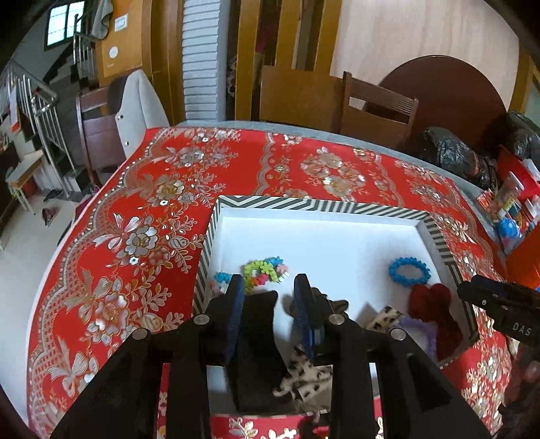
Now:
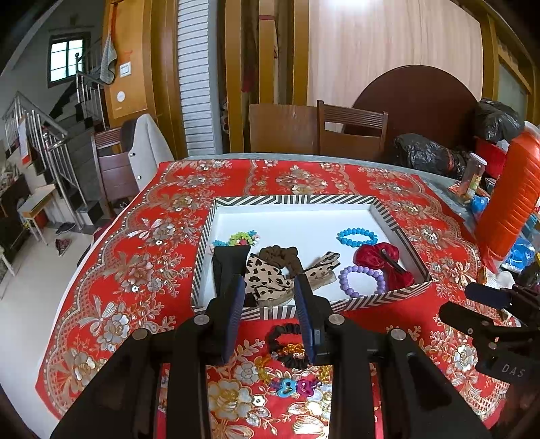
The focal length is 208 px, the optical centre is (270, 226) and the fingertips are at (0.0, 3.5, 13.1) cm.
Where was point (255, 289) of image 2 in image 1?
[295, 389]
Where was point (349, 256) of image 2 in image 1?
[402, 303]
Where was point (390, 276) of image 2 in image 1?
[442, 332]
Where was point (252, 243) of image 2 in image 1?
[277, 282]
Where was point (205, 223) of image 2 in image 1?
[205, 237]
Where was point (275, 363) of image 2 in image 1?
out of view
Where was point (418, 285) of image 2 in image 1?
[465, 341]
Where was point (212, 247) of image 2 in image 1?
[215, 286]
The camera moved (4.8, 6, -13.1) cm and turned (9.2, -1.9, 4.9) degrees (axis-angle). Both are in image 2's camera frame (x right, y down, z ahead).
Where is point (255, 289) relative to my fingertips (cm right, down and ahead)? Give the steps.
Same point in image 1: (295, 389)
Lens distortion: too large to triangulate
Estimated depth ≈ 22.6 cm
Right of the camera ≈ -1.7 cm
Down from the camera ≈ 7.0 cm
From the fingertips = (right, down, depth) - fingertips = (-1.7, 7.0, 22.6) - (0.0, 3.5, 13.1) = (-1.7, 3.5, 9.5) cm
Would the fingertips close on that exact spot? no
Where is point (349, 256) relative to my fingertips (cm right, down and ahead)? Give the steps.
Same point in image 1: (402, 303)
Lens distortion: too large to triangulate
Estimated depth ≈ 31.6 cm
Right of the camera ≈ 12.7 cm
Down from the camera ≈ 4.8 cm
From the fingertips = (right, down, depth) - fingertips = (12.7, 4.8, 31.6) - (0.0, 3.5, 13.1) = (12.7, 1.3, 18.5) cm
Would the fingertips close on that exact spot? no
